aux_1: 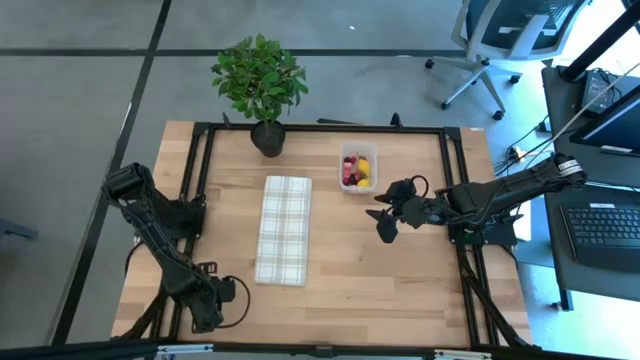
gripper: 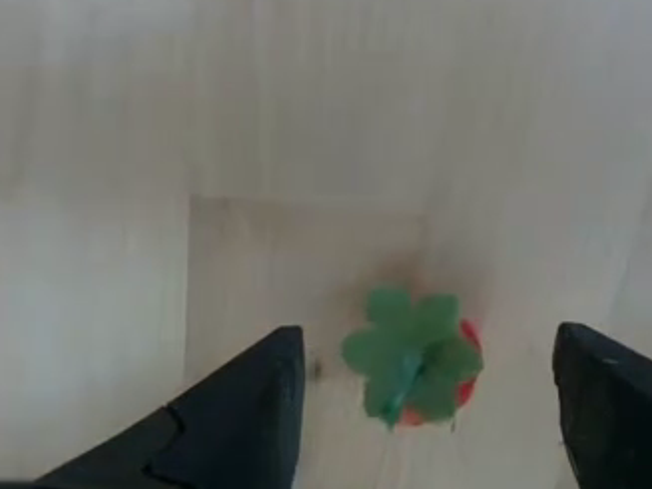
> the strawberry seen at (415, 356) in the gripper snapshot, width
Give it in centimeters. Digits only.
2.9
